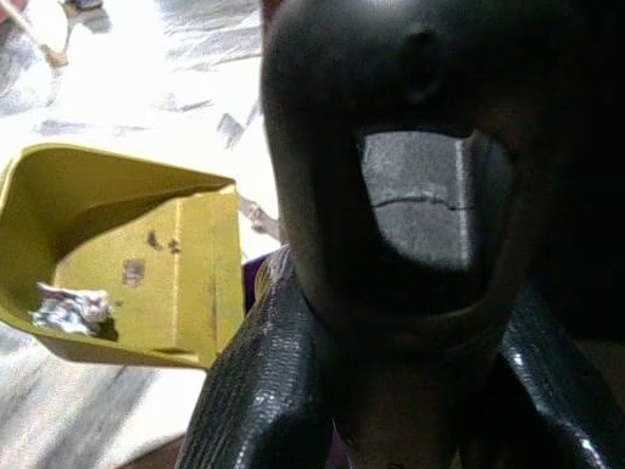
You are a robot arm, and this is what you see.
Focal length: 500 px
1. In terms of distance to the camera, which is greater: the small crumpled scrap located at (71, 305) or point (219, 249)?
point (219, 249)
